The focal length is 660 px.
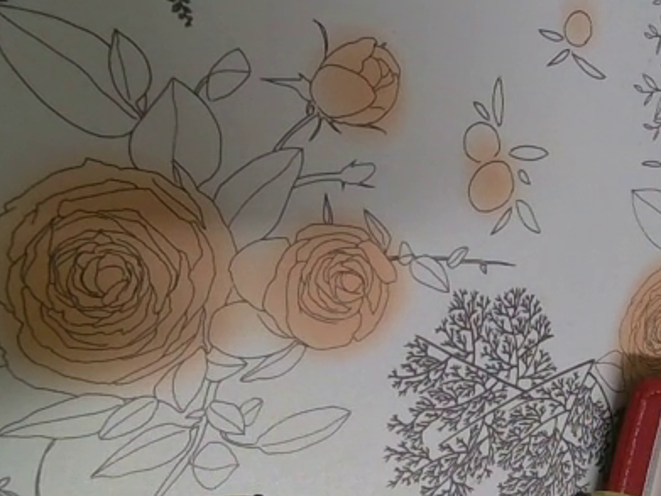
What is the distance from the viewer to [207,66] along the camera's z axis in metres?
0.118

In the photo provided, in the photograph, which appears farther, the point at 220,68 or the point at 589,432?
the point at 589,432

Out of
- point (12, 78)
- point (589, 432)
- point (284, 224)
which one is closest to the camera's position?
point (12, 78)

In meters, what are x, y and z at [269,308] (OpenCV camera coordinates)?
(-0.012, 0.012, 0.130)

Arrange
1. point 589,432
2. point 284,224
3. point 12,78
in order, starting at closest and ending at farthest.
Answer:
point 12,78 → point 284,224 → point 589,432

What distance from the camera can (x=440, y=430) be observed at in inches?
5.96

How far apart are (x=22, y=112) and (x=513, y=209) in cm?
9.9

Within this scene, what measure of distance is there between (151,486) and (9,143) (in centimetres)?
6.5

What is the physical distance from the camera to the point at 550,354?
162mm

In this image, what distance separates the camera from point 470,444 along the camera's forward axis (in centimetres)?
15.6

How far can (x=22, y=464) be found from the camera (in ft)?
0.382

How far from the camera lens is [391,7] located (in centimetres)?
13.0

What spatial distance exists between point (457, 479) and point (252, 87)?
10.2 centimetres

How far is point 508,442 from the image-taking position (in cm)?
16.0

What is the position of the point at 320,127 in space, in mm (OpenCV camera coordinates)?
(-2, -23, 128)

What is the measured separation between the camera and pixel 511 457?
0.531 feet

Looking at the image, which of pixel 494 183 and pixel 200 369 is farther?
pixel 494 183

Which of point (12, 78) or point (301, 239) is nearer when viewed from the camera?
point (12, 78)

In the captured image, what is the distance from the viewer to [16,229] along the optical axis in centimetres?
11.1

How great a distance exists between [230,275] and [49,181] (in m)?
0.034

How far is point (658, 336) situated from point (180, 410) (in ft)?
0.433

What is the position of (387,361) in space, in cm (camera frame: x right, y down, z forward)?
(1.3, 2.5, 14.2)
